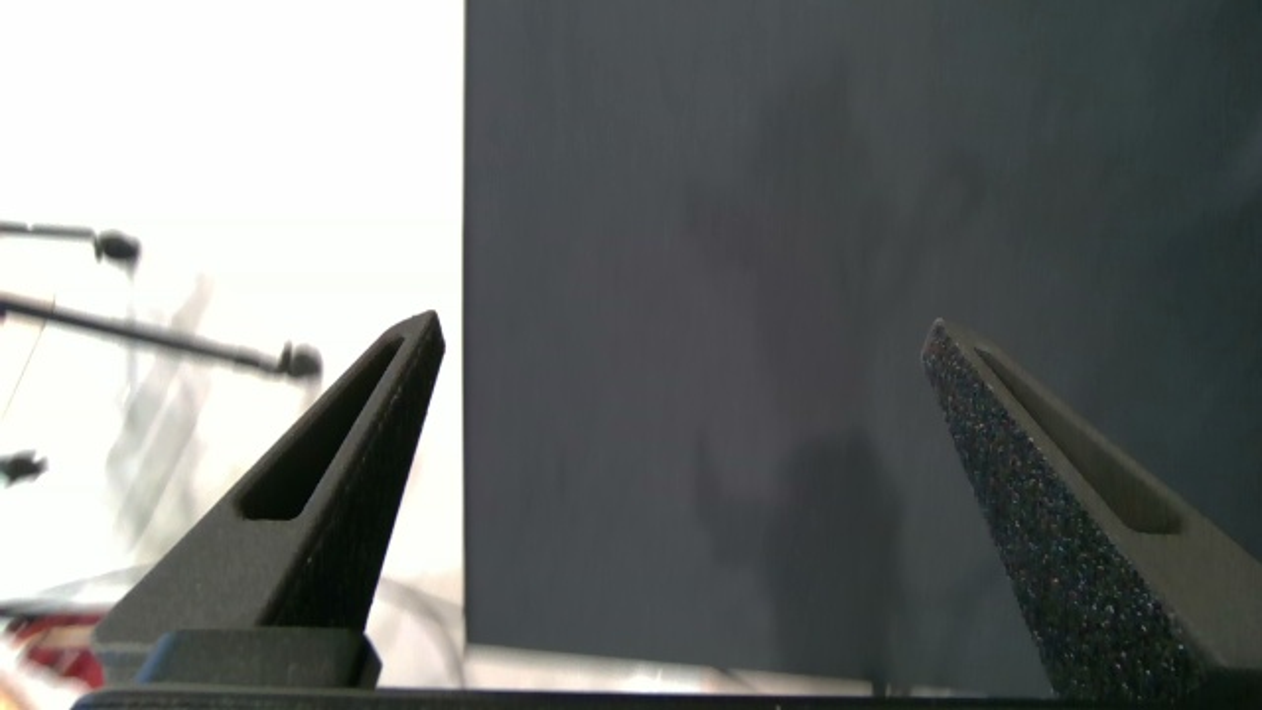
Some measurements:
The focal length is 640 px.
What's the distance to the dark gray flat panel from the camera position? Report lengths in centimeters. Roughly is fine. It's about 45 centimeters away.
